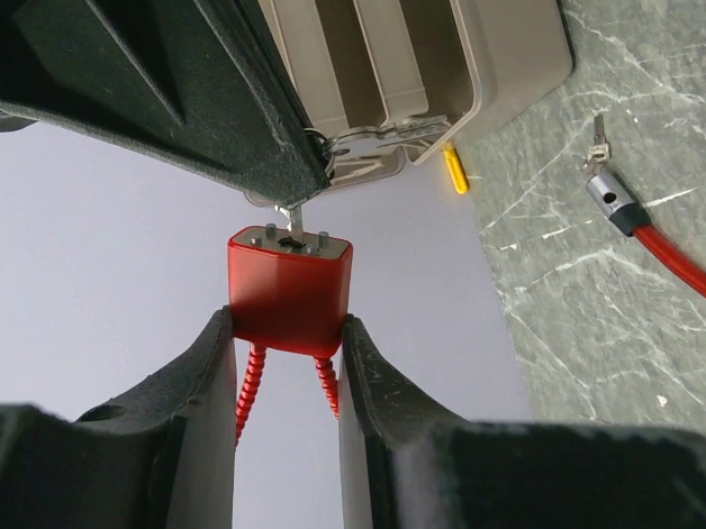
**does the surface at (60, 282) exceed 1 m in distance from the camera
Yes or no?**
No

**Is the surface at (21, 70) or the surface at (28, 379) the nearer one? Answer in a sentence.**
The nearer to the camera, of the surface at (21, 70) and the surface at (28, 379), is the surface at (21, 70).

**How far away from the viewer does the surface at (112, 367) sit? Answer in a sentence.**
The distance from the camera to the surface at (112, 367) is 0.624 m.

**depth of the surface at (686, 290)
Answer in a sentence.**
The surface at (686, 290) lies at roughly 0.415 m from the camera.

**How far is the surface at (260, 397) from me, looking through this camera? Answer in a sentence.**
The camera depth at the surface at (260, 397) is 0.687 m.

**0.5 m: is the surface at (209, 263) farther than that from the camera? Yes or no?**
Yes

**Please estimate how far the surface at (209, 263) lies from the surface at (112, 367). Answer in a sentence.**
The surface at (209, 263) and the surface at (112, 367) sit about 0.189 m from each other.

